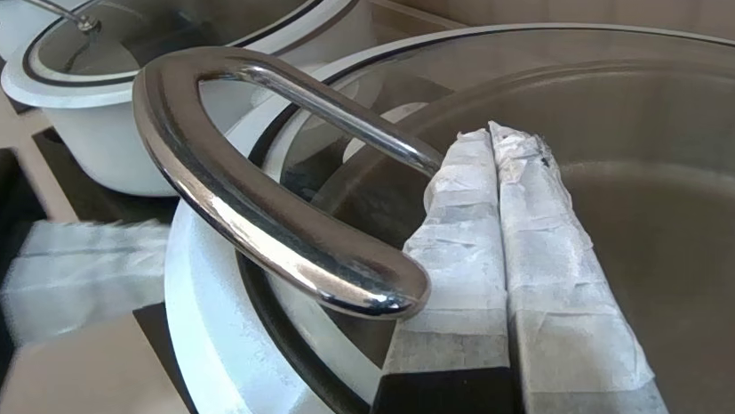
### Estimate the camera's range to the spot at pixel (637,215). In millimeters, please. Reply in plain English.
About 311 mm from the camera.

### depth of the spot at pixel (533,88)
In millimeters, please. Reply in plain English.
312 mm from the camera.

### delta depth the spot at pixel (60,394) vs the spot at pixel (665,80)? In millimeters, please. Reply in plain English.
The gap is 97 mm.

### Can you tell if the spot at pixel (685,0) is more than 300 mm away from the camera?
Yep

### Let me know the depth of the spot at pixel (50,183). In millimeters, please. Reply in plain English.
Its depth is about 603 mm.

### please estimate depth for the spot at pixel (39,149)
In millimeters, please. Reply in plain English.
Estimated at 667 mm.

### what is distance between the spot at pixel (39,149) and the spot at pixel (665,80)
In millimeters, please. Reply in plain English.
About 637 mm, straight-line.

